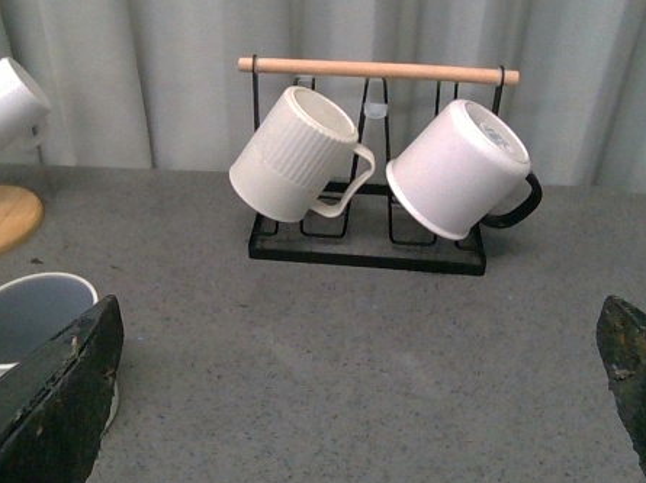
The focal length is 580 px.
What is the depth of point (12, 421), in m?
0.068
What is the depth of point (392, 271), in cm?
54.4
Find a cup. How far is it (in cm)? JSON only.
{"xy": [305, 138], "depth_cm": 47.1}
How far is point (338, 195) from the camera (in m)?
0.605
